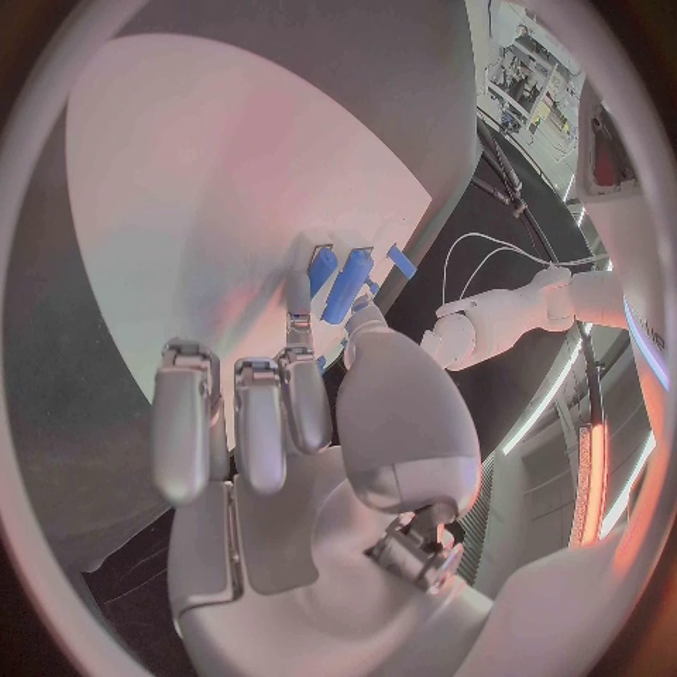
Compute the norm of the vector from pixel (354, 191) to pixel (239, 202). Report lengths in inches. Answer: Best guess: 3.4 in.
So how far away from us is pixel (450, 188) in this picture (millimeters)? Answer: About 318 mm.
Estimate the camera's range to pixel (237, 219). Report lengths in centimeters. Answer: About 7.4 cm.
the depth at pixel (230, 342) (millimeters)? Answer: About 124 mm.
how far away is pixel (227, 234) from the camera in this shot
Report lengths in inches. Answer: About 2.9 in from the camera.
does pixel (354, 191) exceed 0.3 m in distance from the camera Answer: No
